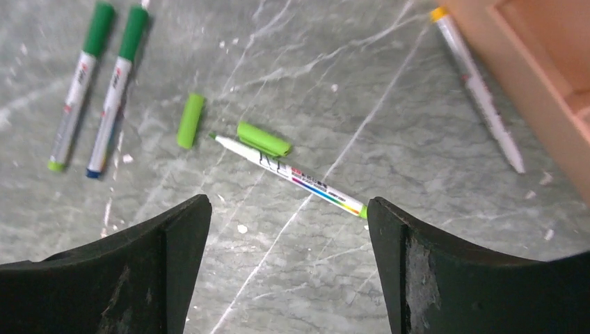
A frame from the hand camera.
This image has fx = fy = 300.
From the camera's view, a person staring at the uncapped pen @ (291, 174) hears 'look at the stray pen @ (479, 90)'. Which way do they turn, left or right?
Right.
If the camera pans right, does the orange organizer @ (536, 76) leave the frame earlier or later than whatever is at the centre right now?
Later.
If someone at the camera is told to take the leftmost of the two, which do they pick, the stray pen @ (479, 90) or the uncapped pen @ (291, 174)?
The uncapped pen.
